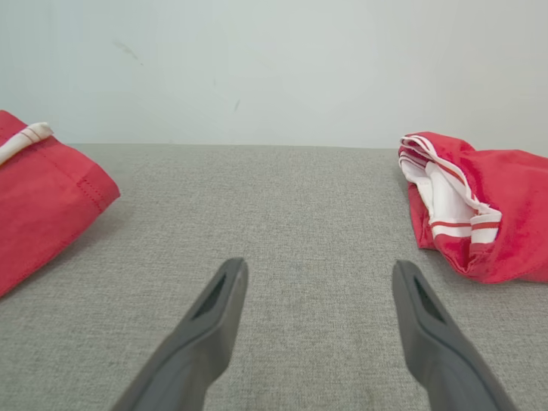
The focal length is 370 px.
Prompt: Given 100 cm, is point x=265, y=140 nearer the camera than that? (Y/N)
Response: Y.

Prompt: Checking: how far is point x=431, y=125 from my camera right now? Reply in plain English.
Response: About 61.7 cm.

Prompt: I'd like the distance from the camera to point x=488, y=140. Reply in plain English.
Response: Its depth is about 61.4 cm.

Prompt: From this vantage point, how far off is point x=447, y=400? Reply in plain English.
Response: Point x=447, y=400 sits about 6.5 cm away.

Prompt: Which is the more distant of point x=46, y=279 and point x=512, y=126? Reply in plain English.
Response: Point x=512, y=126, I'd say.

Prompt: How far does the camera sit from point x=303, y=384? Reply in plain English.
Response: 17.2 cm.

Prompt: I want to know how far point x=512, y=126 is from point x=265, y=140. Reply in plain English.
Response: roughly 43.2 cm

